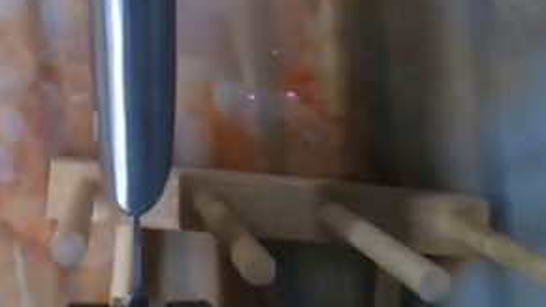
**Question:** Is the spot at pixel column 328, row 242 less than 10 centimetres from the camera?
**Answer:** no

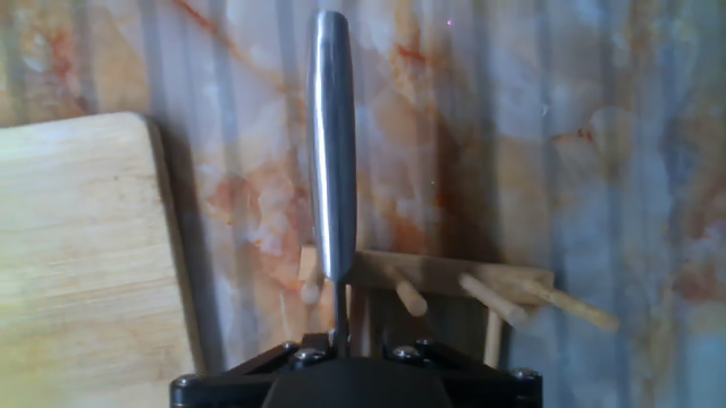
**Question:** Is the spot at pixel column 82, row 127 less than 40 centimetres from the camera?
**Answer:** yes

